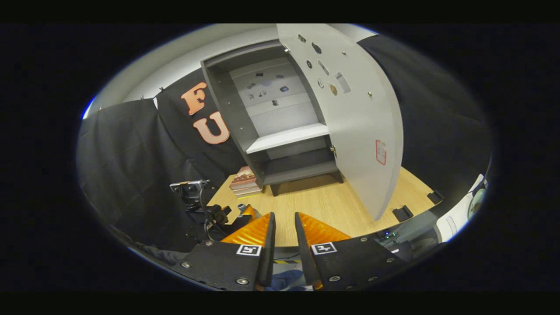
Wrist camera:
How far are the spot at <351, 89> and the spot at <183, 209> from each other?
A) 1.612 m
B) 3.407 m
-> A)
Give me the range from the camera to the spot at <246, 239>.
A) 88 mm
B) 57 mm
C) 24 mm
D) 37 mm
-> A)
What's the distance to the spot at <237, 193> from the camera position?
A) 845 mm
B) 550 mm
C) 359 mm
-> A)
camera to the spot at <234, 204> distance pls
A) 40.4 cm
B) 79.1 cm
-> B)
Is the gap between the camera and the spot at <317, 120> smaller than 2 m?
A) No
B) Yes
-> B)
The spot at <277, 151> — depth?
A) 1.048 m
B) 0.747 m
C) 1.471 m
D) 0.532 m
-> A)
